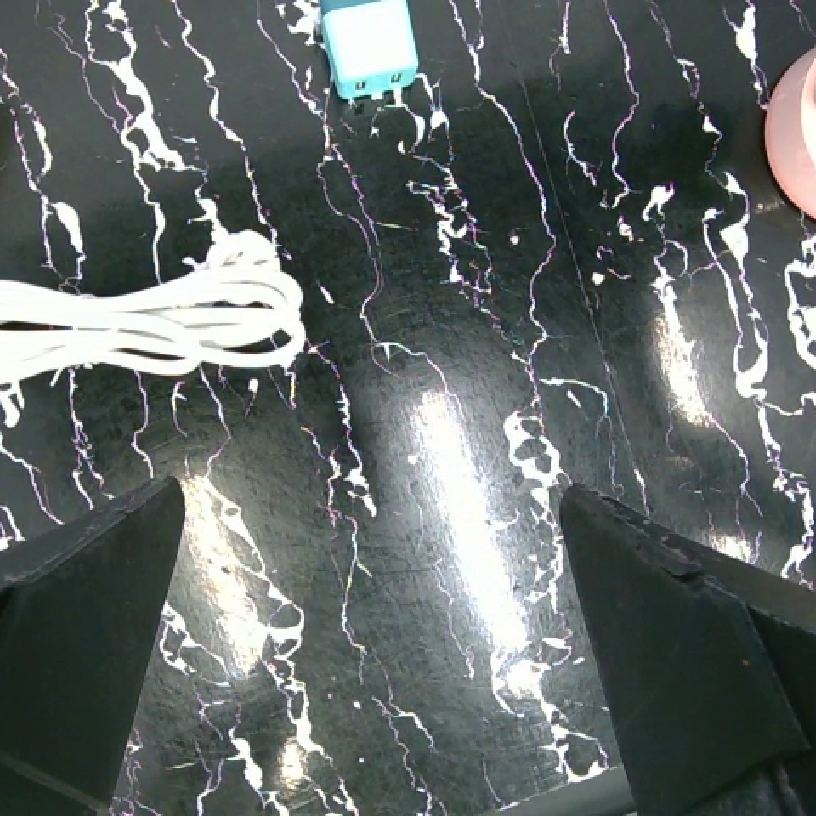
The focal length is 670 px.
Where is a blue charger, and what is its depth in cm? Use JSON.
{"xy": [369, 38], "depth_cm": 31.3}
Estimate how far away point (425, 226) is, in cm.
34.3
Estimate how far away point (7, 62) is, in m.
0.327
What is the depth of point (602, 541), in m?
0.125
